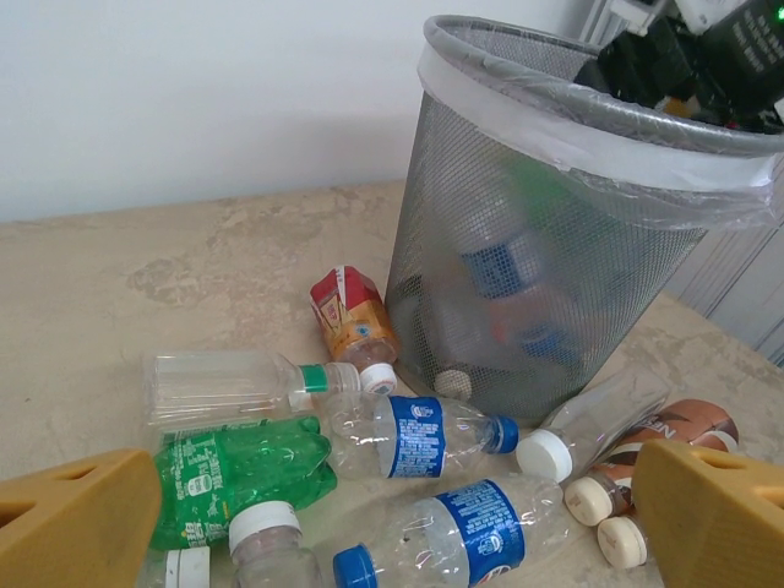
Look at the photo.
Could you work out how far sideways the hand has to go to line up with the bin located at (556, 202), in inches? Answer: right 3.9 in
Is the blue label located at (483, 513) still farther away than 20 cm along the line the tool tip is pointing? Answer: no
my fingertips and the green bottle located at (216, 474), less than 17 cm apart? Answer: no
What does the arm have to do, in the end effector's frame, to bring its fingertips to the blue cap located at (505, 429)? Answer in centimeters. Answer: right 9.4 cm, down 19.9 cm and forward 23.0 cm
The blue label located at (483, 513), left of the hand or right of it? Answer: right
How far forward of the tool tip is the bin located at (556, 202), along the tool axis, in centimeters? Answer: 21.3 cm
